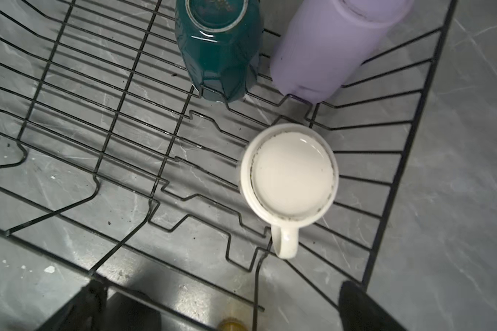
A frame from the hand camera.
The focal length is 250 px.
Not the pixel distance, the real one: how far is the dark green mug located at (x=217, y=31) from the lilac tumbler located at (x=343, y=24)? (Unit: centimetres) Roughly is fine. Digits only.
9
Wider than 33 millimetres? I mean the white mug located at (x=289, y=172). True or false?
True.
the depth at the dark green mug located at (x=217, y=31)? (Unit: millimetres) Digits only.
181
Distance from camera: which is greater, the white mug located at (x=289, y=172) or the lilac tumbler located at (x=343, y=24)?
white mug
